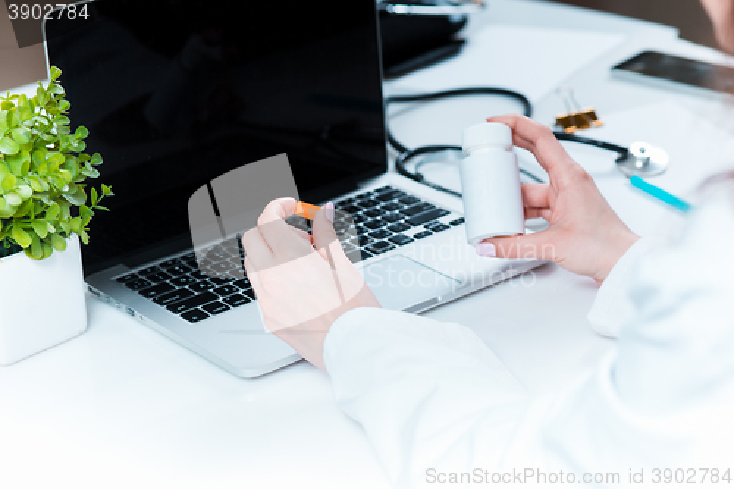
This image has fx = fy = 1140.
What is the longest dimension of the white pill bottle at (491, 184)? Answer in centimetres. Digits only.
8.2

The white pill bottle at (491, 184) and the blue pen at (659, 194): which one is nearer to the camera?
white pill bottle

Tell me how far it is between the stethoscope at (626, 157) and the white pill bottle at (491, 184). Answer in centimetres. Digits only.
27.0

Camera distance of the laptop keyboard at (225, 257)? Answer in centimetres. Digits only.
88.1

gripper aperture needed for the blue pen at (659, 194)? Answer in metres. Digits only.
0.008

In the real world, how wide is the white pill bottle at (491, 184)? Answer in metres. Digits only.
0.041

